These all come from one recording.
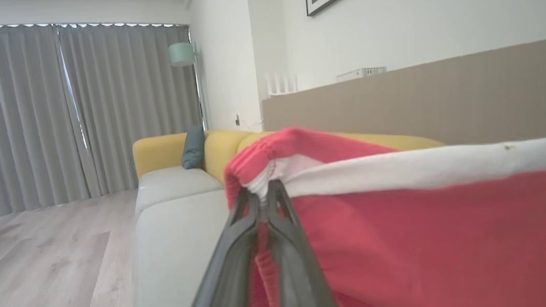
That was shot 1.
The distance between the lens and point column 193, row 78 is 3.68 m.
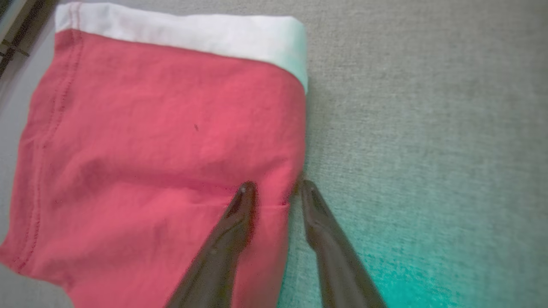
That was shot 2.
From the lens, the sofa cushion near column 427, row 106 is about 0.09 m away.
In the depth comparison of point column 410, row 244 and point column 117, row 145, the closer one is point column 410, row 244.
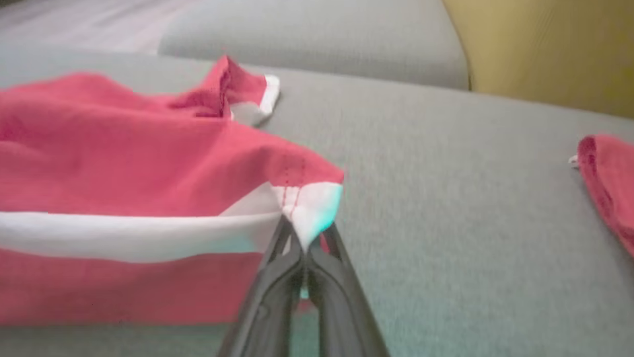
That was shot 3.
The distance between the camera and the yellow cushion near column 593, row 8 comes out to 0.39 m.
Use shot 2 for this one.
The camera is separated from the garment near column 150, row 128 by 0.11 m.
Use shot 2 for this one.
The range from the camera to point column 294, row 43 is 0.10 m.
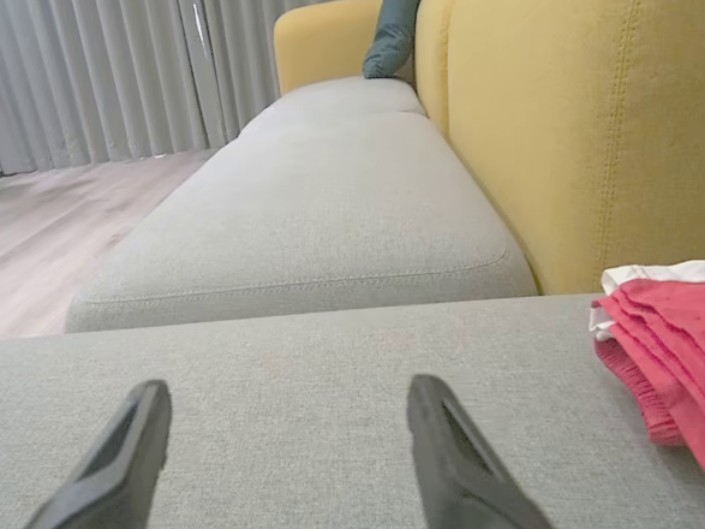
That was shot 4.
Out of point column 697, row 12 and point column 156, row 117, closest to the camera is point column 697, row 12.
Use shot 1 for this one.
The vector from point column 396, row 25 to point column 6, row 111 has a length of 3.93 m.
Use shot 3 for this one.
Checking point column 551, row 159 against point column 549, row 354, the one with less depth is point column 549, row 354.
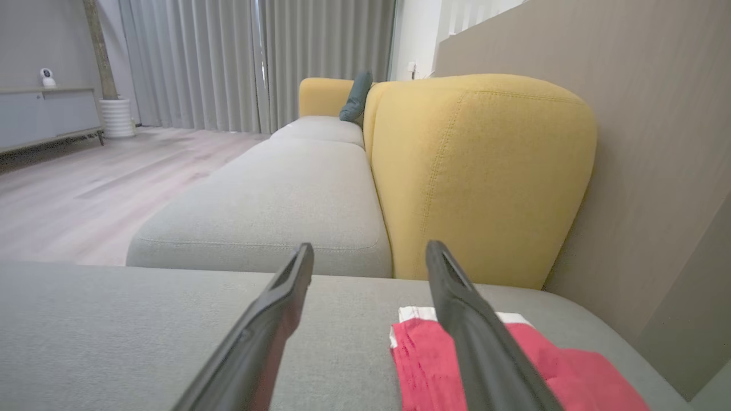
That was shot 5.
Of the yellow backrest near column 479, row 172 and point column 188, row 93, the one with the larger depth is point column 188, row 93.
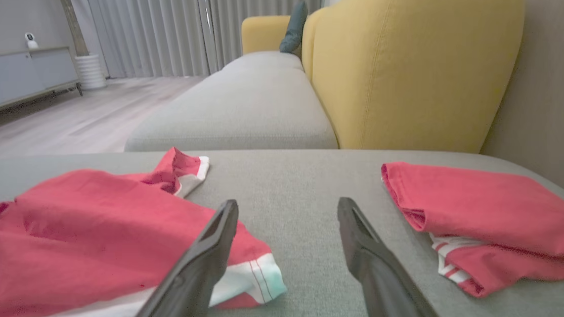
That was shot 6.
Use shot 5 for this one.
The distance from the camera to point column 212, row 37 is 3.17 m.
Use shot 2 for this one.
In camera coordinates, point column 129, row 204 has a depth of 0.10 m.
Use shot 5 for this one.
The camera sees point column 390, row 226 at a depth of 0.70 m.
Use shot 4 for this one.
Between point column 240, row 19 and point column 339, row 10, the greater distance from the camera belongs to point column 240, row 19.
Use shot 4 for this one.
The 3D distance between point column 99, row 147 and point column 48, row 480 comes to 4.15 m.
